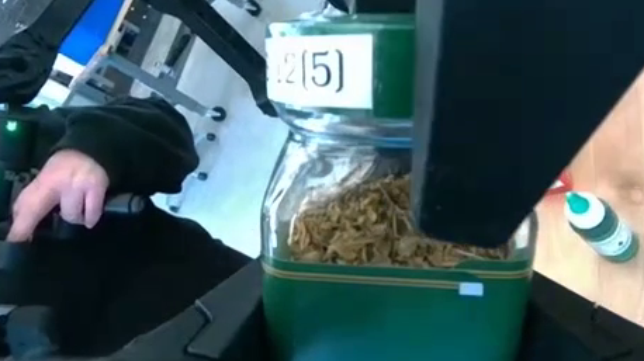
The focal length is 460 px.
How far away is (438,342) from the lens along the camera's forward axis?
69 millimetres

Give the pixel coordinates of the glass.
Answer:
(376, 222)

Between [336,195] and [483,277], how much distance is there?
0.083ft

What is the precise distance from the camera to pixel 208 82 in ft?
14.77

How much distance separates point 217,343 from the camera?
0.207 ft

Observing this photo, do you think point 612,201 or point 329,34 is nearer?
point 329,34

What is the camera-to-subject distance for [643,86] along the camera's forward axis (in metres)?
0.47

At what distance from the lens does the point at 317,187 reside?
7.2 centimetres

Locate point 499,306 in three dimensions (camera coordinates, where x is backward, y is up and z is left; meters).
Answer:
(-0.068, -0.019, -0.027)

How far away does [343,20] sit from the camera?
0.209ft

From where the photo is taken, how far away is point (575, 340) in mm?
63

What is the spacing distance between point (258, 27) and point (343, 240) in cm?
413.8

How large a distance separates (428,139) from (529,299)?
42mm

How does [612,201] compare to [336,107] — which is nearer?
[336,107]

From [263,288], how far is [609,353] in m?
0.05

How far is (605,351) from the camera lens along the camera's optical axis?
5.9 cm

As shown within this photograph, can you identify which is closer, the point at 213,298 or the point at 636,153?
the point at 213,298

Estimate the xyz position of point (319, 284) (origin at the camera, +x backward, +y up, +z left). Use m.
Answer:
(-0.071, -0.016, 0.000)
